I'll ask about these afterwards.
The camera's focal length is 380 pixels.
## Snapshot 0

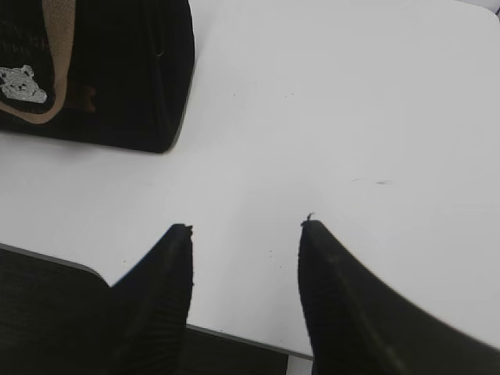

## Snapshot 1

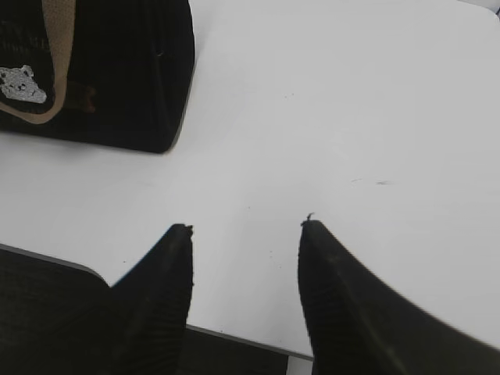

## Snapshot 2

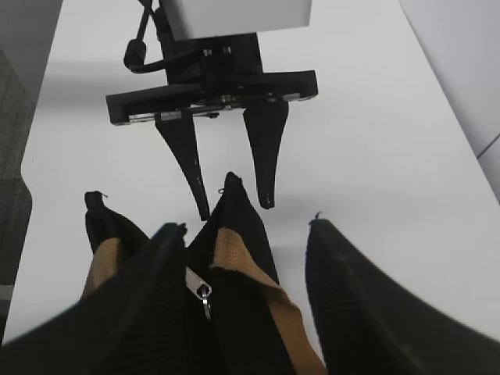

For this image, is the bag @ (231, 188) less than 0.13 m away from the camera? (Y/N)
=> N
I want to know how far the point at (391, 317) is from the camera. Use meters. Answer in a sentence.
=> The distance between the lens and the point at (391, 317) is 0.071 m.
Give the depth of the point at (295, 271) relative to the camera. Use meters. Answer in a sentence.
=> In this image, the depth of the point at (295, 271) is roughly 0.416 m.
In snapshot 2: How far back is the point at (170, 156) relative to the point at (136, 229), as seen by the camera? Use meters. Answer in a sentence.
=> Seen from the camera, the point at (170, 156) lies further off than the point at (136, 229) by about 0.247 m.
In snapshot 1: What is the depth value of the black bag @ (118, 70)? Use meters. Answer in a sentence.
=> The black bag @ (118, 70) is at a depth of 0.329 m.
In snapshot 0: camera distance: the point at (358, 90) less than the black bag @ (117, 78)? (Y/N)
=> N
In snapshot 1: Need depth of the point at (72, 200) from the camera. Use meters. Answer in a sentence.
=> The distance between the lens and the point at (72, 200) is 0.360 m.
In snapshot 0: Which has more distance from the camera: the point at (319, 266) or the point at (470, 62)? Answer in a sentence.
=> Of the pair the point at (470, 62) and the point at (319, 266), the one farther out is the point at (470, 62).
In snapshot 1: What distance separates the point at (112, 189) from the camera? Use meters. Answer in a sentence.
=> The estimated depth of the point at (112, 189) from the camera is 0.369 m.
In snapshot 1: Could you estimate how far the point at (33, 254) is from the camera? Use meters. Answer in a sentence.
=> The point at (33, 254) appears at a camera distance of 0.336 m.
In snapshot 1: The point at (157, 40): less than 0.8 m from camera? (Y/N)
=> Y
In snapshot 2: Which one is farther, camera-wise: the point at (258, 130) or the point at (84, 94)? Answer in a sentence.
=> Looking at the point at (258, 130) and the point at (84, 94), the one further back is the point at (84, 94).
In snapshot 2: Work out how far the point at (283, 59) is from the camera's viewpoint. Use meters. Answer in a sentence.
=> Measured from the camera, the point at (283, 59) is 0.597 m away.
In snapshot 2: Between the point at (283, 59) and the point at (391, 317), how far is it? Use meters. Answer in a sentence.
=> The distance from the point at (391, 317) to the point at (283, 59) is 0.564 m.
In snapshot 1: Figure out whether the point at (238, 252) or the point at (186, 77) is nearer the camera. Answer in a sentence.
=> Out of the point at (186, 77) and the point at (238, 252), closest to the camera is the point at (238, 252).
